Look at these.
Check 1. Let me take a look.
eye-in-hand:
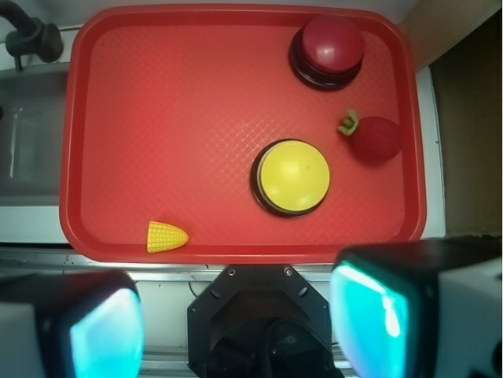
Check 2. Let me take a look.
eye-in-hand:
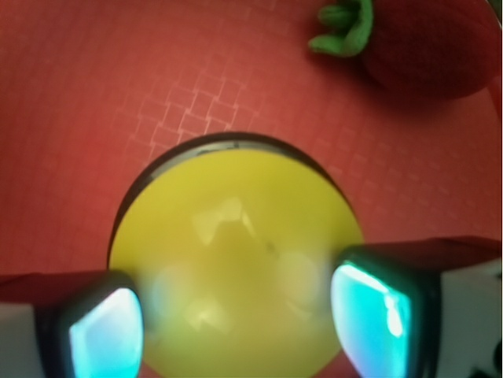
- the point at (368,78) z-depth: 10.0 cm.
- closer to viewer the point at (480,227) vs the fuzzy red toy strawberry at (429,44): The fuzzy red toy strawberry at (429,44).
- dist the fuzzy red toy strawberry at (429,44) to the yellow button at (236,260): 7.9 cm.
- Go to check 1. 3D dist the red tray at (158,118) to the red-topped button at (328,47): 20.0 cm.
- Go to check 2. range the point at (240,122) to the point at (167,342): 7.5 cm.
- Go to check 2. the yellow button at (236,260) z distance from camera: 6.4 cm.
